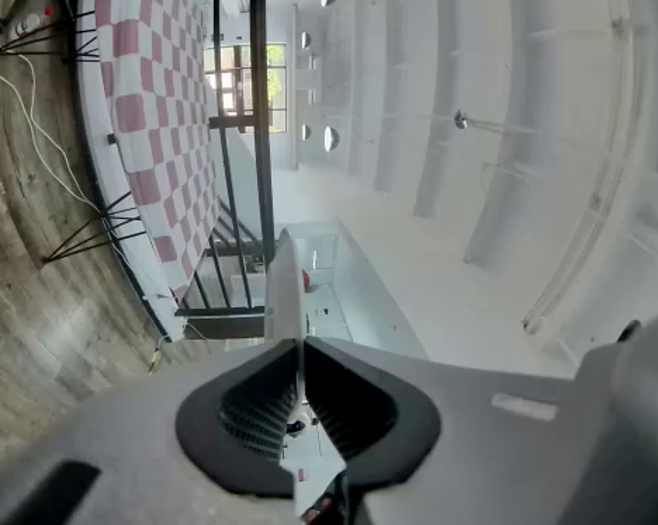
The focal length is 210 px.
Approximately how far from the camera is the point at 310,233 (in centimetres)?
447.3

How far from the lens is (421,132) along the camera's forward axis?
3573 mm

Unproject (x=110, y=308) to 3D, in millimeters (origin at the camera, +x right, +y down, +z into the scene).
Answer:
(-1357, 338, 924)

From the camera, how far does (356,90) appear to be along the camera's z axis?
14.967 feet

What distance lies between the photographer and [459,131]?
2886 mm

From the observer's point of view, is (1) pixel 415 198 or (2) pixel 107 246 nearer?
(2) pixel 107 246

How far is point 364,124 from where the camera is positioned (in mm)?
4914

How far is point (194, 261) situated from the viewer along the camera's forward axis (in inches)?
27.22

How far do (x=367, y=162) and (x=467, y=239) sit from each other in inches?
133.13

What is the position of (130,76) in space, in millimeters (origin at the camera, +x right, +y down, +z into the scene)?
(-428, -415, 238)

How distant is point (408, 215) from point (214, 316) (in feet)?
12.475

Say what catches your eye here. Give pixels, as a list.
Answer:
- plate (284, 281)

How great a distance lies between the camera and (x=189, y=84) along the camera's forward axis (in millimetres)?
535

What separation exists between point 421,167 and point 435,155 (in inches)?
15.53

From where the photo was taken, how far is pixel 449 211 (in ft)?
11.276

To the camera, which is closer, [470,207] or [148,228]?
[148,228]

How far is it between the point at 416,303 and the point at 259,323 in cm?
179.5

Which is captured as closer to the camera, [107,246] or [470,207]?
[107,246]
